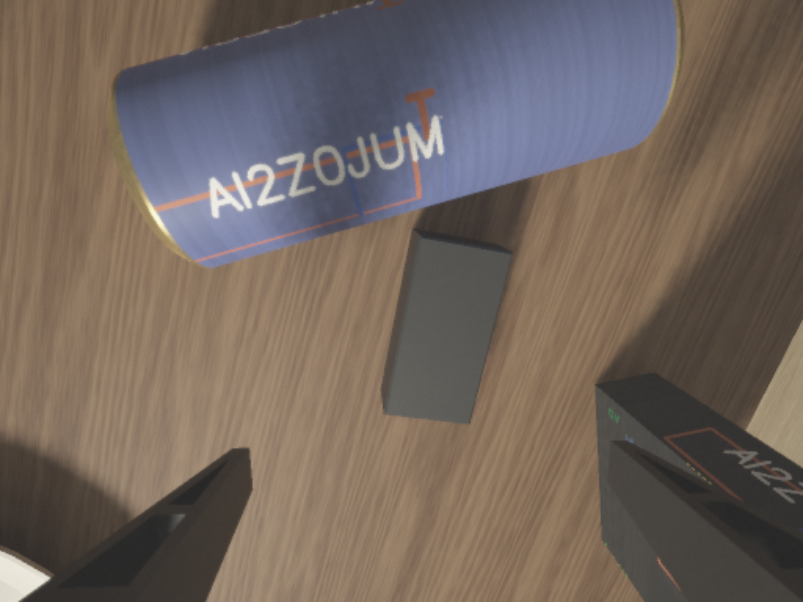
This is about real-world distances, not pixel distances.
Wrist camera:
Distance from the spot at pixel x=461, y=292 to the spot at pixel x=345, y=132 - 66 millimetres
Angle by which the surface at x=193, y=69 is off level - 44 deg
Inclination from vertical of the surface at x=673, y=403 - 0 deg
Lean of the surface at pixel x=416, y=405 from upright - 90 deg
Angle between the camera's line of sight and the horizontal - 74 deg
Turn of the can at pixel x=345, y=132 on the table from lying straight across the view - 15 deg
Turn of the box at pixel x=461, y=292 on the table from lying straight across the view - 79 deg
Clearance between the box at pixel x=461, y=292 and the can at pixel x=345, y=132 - 9 millimetres
